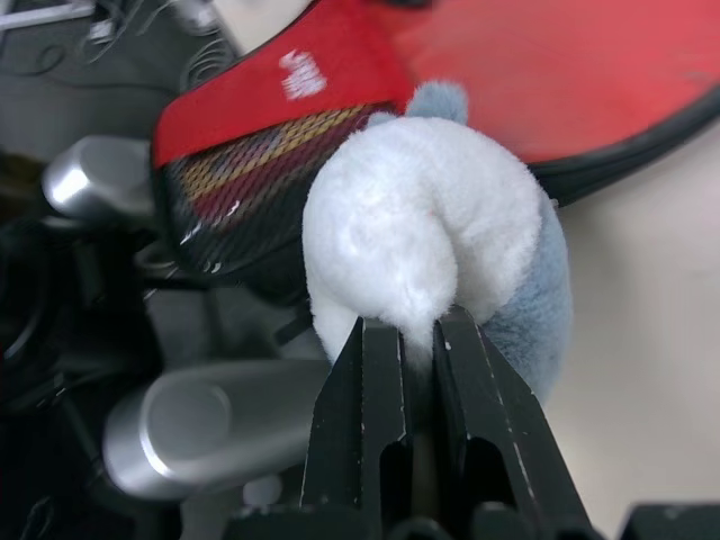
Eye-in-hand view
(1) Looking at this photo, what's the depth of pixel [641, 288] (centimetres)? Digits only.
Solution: 18.2
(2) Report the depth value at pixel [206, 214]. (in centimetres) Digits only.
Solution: 18.6
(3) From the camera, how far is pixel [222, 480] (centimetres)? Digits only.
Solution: 30.7
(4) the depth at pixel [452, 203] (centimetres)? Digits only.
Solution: 9.5
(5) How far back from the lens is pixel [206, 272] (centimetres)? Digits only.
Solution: 18.0
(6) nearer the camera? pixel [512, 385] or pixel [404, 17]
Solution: pixel [512, 385]
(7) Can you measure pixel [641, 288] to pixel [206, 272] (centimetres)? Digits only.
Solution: 17.9
